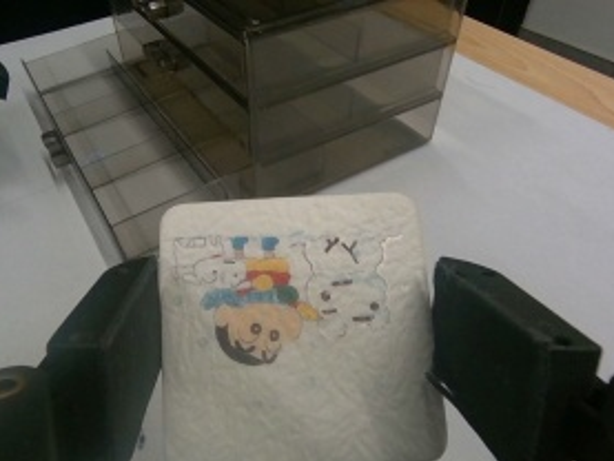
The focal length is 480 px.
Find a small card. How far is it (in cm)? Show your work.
Position in the image: (295, 302)
Edge pixels: (164, 342), (430, 326)
Size in the image = √((430 − 164)² + (342 − 326)²) = 266 px
Actual size ≈ 5.0 cm
Depth = focal length × actual size / size in the image = 480 × 5.0 / 266 = 9.0 cm
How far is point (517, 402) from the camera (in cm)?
7.0
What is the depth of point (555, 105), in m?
0.33
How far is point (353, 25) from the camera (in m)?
0.22
